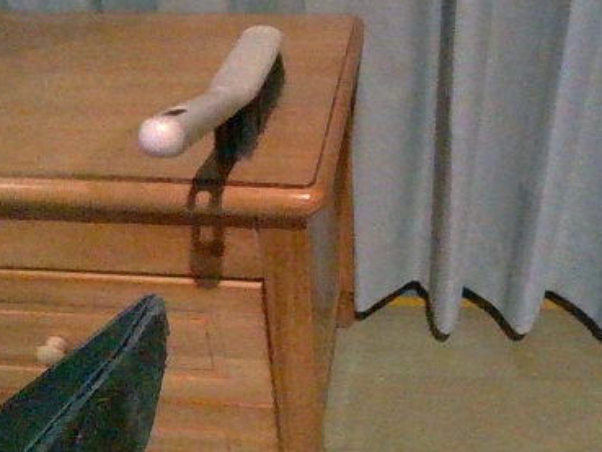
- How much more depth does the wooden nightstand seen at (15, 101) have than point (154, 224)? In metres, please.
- Roughly 0.096 metres farther from the camera.
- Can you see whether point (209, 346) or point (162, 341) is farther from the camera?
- Probably point (209, 346).
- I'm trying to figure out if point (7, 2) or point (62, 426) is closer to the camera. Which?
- Point (62, 426) is closer to the camera.
